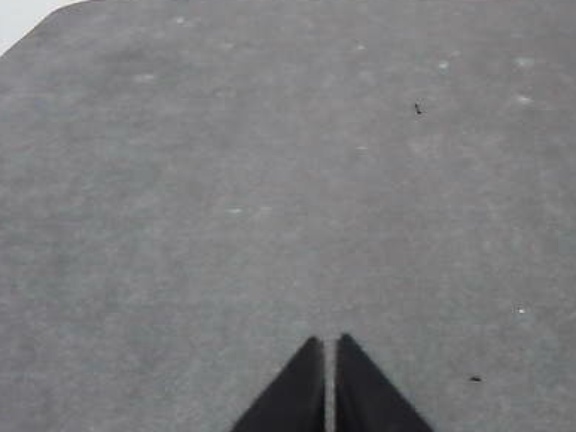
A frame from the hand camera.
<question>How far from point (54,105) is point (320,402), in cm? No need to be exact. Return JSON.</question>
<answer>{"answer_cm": 45}</answer>
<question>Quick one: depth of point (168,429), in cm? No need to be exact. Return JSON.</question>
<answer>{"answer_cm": 26}</answer>
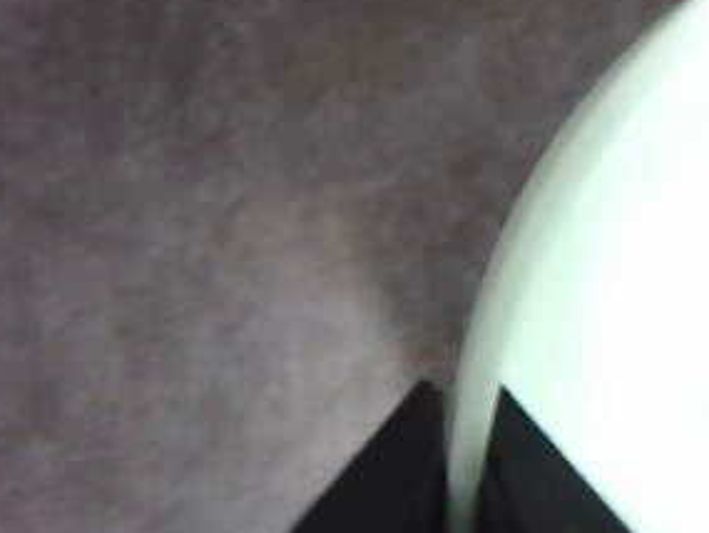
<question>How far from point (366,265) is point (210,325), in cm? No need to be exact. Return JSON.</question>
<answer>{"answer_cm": 2}</answer>
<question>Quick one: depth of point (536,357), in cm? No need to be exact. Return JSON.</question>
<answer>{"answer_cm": 13}</answer>
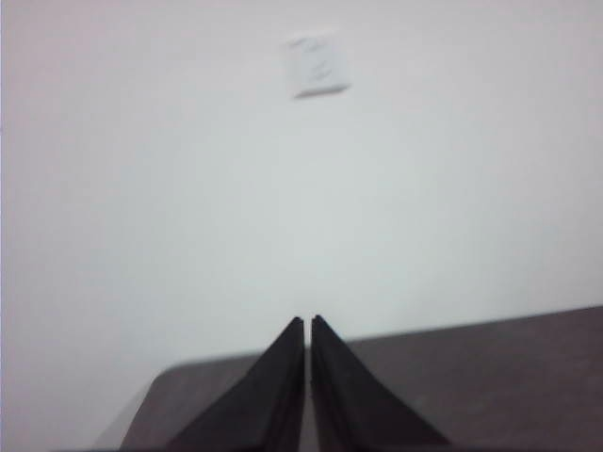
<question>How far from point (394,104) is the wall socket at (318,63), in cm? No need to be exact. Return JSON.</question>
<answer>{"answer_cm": 15}</answer>
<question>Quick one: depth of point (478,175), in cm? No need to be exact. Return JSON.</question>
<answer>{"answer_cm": 77}</answer>
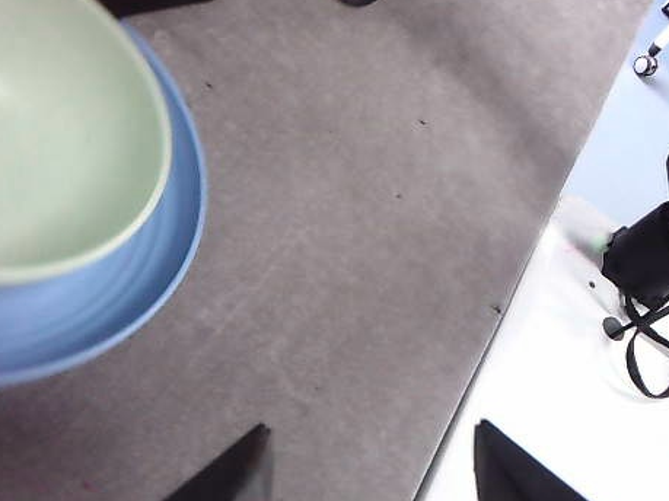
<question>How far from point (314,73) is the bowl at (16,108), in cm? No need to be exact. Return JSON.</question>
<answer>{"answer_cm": 24}</answer>
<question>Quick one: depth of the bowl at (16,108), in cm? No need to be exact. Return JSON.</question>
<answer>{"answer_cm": 30}</answer>
